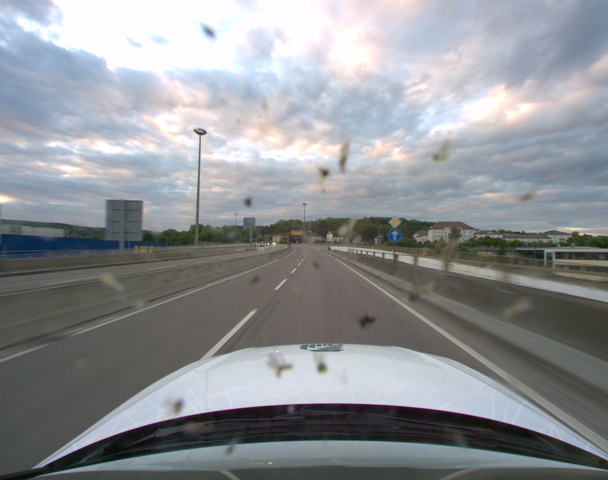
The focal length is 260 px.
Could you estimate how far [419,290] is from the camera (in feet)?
25.0

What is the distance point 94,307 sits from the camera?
655 cm

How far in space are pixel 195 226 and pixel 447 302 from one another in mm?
70589

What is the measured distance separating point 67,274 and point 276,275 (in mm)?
10766

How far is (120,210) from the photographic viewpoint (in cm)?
2385

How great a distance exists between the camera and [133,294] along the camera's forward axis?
8125mm

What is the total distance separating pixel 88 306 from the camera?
6.55m

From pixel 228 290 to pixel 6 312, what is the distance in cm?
530

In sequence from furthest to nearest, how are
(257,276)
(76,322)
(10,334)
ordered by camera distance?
(257,276), (76,322), (10,334)

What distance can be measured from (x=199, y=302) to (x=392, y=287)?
20.8 feet

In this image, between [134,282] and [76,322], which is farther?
[134,282]

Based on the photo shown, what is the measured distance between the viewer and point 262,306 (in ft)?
22.2

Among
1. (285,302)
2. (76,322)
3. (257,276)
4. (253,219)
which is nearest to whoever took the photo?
(76,322)

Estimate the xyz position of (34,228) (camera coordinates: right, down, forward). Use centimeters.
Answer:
(-6740, -282, 6997)

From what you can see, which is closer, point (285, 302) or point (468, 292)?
point (468, 292)

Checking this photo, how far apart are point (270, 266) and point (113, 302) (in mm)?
14090

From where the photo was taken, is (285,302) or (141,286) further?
(141,286)

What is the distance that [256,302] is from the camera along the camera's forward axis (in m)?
7.32

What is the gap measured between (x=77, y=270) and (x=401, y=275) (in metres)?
18.4

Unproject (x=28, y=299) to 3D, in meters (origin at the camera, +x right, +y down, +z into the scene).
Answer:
(-5.34, 1.14, 5.39)

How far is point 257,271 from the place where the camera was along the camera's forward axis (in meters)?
16.3

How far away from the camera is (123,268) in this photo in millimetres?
17531

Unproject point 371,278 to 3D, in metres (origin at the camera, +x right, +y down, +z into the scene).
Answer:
(3.13, 1.78, 11.90)
